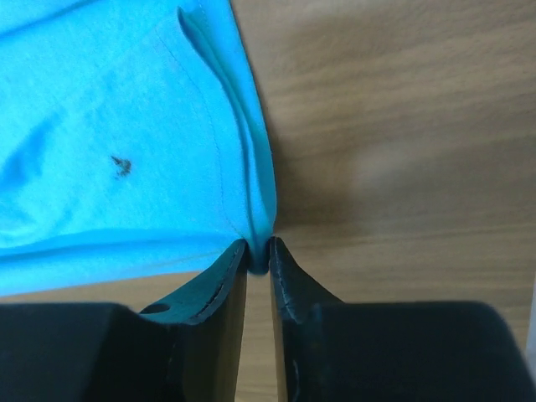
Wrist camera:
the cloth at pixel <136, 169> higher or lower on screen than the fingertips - higher
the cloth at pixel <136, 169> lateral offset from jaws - left: 2.4 inches
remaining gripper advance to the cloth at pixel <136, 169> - 1.5 inches
